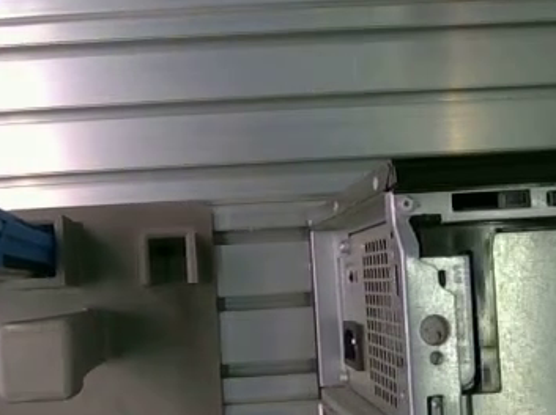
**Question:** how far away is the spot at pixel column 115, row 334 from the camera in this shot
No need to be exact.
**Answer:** Its depth is about 35 cm.

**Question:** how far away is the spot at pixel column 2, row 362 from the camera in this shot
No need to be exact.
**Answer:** Its depth is about 21 cm.

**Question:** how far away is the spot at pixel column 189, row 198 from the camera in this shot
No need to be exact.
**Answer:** Its depth is about 37 cm.

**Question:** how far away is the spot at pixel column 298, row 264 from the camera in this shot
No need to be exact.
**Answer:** Its depth is about 37 cm.

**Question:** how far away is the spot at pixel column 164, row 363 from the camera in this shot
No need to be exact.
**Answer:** Its depth is about 35 cm.

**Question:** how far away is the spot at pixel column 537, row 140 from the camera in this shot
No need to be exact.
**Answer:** Its depth is about 40 cm.

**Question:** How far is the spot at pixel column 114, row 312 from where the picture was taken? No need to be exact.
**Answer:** Estimated at 35 cm.

